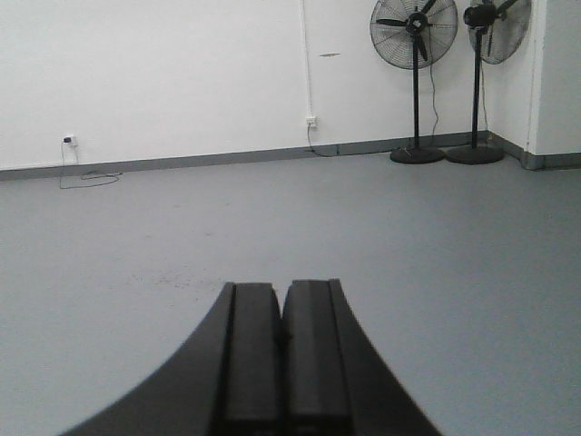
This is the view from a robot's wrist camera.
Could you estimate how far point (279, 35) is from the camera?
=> Roughly 133.0 inches
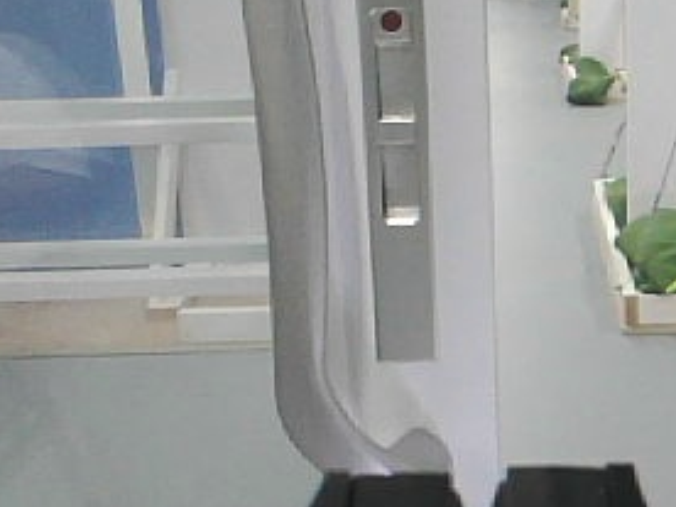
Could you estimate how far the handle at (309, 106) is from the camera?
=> Roughly 18.4 inches
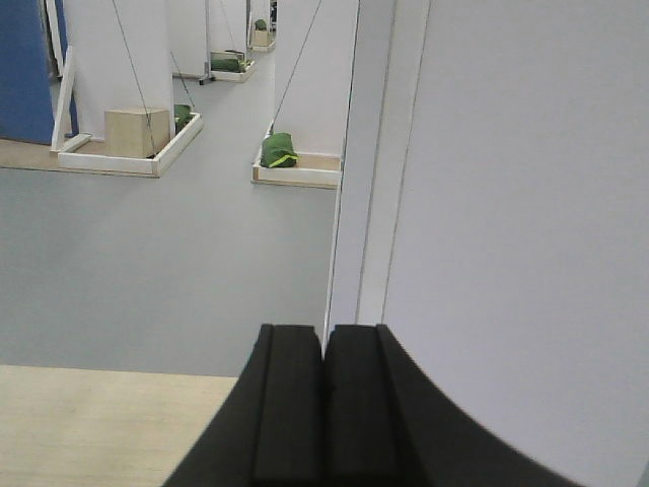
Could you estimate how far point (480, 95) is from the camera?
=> Roughly 18.7 inches
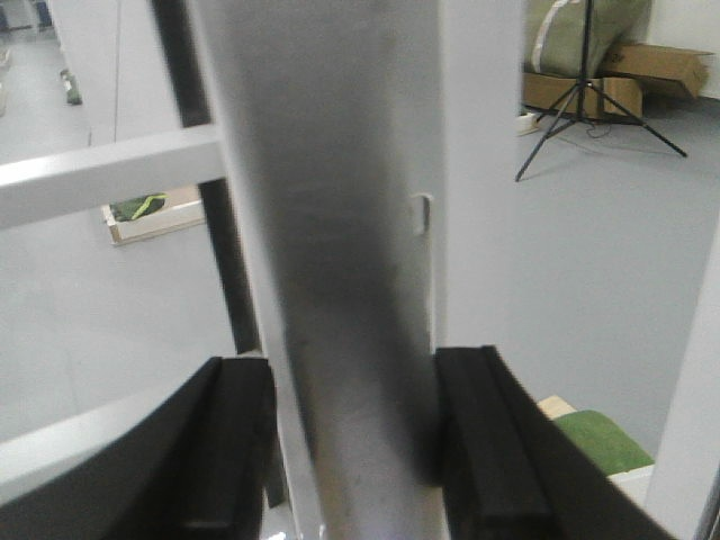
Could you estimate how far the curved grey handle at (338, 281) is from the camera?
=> Roughly 3.6 inches
